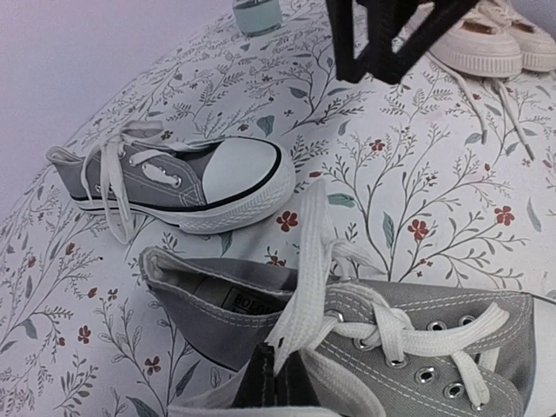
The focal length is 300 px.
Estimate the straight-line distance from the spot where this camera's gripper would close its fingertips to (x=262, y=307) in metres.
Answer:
0.04

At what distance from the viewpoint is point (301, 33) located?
0.43 m

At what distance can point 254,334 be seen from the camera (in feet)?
0.40

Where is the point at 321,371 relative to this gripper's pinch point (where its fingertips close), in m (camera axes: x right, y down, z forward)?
(0.017, 0.010, 0.004)

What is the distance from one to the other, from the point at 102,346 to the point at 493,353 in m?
0.26

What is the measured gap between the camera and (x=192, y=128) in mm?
326

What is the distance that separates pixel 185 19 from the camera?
1.728 feet

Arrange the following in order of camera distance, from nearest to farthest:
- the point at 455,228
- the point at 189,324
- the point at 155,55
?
1. the point at 189,324
2. the point at 455,228
3. the point at 155,55

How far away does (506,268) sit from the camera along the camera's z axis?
0.15 metres

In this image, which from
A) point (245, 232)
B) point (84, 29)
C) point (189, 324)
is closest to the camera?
point (189, 324)

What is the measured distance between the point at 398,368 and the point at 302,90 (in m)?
0.29

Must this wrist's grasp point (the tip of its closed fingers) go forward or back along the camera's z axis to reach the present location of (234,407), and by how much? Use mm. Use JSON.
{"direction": "back", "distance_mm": 35}

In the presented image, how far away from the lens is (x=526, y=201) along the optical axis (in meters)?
0.18

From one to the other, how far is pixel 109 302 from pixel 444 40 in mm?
442

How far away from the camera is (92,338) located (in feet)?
0.64

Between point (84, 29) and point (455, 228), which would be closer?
point (455, 228)

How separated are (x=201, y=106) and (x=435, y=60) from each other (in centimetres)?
30.0

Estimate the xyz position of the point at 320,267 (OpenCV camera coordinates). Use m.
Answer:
(0.017, 0.024, 0.112)

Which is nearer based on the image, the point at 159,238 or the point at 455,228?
the point at 455,228

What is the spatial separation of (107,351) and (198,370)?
3.30 inches

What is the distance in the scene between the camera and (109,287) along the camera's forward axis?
0.726 ft

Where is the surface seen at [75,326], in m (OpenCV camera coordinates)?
(-0.176, 0.107, 0.205)

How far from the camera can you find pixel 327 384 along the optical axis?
9.6 cm

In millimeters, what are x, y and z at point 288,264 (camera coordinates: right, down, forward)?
(9, 41, 200)

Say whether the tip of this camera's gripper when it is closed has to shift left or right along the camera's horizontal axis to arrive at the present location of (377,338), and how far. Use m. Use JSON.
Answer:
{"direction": "right", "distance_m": 0.038}

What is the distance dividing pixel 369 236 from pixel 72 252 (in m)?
0.28
